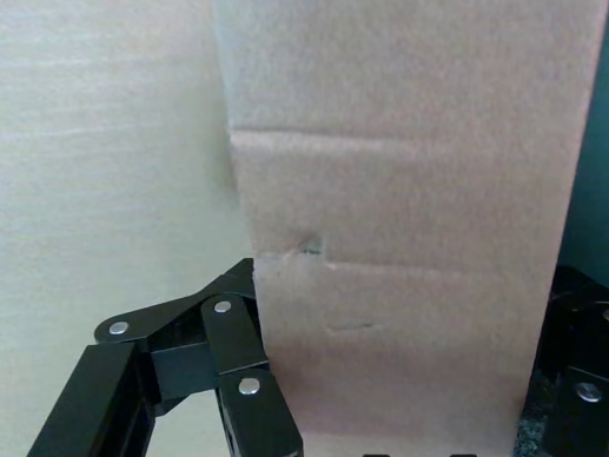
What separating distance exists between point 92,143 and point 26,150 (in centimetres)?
2.4

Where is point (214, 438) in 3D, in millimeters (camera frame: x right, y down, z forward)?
(-47, 113, 282)

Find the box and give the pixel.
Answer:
[404, 211]

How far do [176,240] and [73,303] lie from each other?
0.053 m

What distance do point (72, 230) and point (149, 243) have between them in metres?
0.030

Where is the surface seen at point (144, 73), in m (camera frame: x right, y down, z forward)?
(-0.060, -0.059, 0.203)

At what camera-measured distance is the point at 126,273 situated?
23.6cm

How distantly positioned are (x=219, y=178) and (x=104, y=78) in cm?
5.7

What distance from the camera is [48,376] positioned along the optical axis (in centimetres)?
25.2

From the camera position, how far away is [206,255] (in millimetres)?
238

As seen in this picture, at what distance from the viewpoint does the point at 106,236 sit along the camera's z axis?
22.7 cm

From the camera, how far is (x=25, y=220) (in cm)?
22.1

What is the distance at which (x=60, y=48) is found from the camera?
19.7 cm

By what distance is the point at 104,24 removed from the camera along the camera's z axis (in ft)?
0.640

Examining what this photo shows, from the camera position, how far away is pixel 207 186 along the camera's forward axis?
22.5 cm
